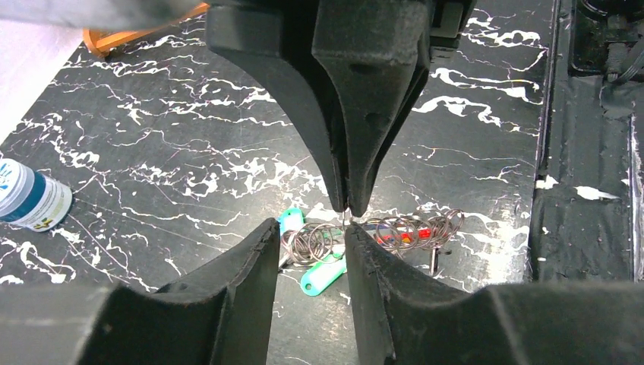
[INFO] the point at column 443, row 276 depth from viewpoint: 27.7 cm
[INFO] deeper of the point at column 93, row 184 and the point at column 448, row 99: the point at column 93, row 184
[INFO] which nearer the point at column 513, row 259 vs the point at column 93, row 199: the point at column 513, row 259
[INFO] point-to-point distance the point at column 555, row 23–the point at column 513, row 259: 27.9 cm
